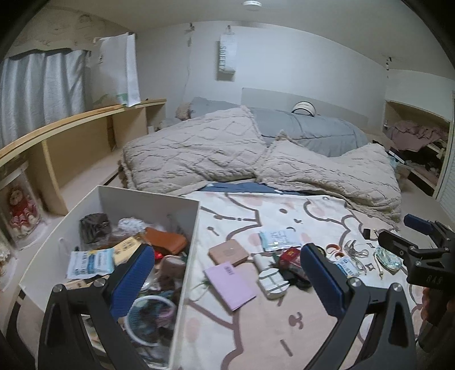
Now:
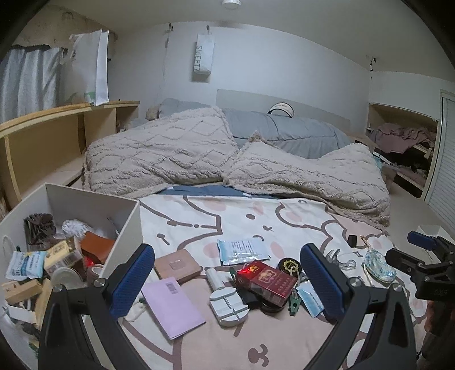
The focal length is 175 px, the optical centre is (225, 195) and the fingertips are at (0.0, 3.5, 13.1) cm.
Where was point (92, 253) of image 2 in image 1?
[160, 246]
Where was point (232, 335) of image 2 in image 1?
[276, 306]
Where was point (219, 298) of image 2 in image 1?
[265, 277]
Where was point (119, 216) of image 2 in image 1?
[180, 213]
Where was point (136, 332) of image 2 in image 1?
[201, 308]
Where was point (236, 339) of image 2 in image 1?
[279, 308]
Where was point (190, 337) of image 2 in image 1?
[245, 308]
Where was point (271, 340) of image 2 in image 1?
[305, 309]
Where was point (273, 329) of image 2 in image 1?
[305, 301]
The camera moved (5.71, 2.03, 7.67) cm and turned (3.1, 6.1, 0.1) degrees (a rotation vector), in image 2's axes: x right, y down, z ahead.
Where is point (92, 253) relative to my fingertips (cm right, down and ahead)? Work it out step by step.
Same point in image 1: (160, 246)
Lens distortion: too large to triangulate
Depth by eye ≈ 20.1 cm
Right of the camera ≈ -20.5 cm
Down from the camera ≈ 9.0 cm
From the fingertips = (right, down, depth) − fingertips = (-20.5, 9.0, 20.1) − (0.0, 3.5, 13.1) = (-20.5, 5.5, 7.0) cm
Between the fingers? no
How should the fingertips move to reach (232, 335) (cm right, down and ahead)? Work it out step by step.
Same point in image 1: (276, 306)
Lens distortion: too large to triangulate
Depth by eye ≈ 19.0 cm
Right of the camera ≈ 0.9 cm
Down from the camera ≈ 20.0 cm
From the fingertips = (right, down, depth) − fingertips = (0.9, 20.0, 19.0) − (0.0, 3.5, 13.1) = (0.9, 16.5, 5.9) cm
Between the fingers? no
